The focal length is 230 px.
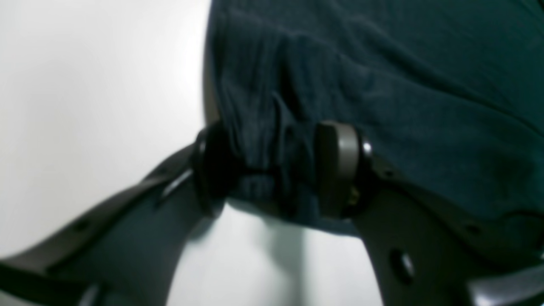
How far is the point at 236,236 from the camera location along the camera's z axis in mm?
115

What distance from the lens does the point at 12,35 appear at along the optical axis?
0.090m

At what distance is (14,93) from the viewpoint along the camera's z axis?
0.294 feet

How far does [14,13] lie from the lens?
91 millimetres

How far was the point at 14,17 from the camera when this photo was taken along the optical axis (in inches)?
3.59

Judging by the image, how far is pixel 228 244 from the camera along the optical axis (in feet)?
0.373

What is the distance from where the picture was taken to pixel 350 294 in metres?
0.134
